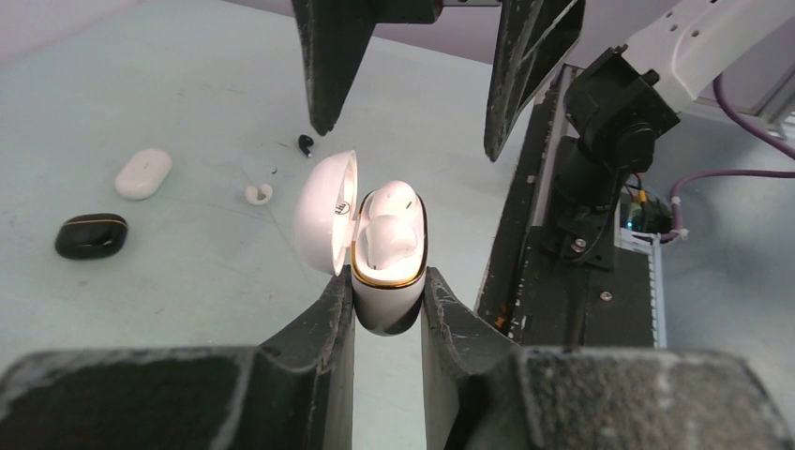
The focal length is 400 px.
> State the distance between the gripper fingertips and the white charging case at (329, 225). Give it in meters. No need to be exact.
0.05
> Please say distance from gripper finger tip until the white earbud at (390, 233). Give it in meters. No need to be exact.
0.04
